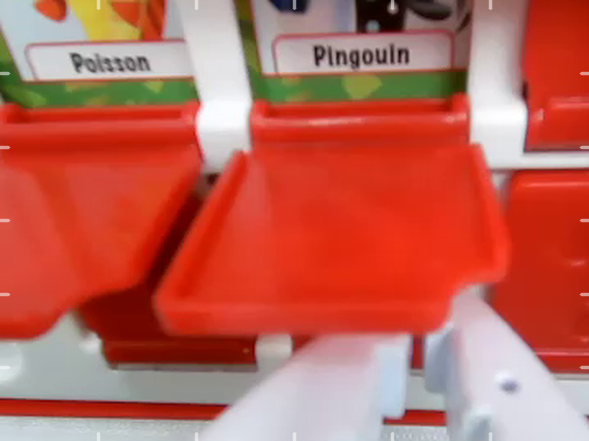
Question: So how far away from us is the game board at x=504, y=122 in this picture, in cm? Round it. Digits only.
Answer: 6

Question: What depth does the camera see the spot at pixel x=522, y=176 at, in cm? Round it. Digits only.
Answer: 7

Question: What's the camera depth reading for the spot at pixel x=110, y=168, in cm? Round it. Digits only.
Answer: 7

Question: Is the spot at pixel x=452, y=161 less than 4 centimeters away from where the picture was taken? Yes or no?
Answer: no

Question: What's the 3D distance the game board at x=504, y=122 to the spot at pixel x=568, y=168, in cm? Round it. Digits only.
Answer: 1

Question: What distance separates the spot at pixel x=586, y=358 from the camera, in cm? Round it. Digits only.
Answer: 8

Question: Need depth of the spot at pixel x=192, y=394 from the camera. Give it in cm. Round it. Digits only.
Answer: 10

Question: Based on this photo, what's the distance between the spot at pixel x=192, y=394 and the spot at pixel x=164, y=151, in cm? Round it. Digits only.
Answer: 5

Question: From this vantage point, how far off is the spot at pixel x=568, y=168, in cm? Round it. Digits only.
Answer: 7

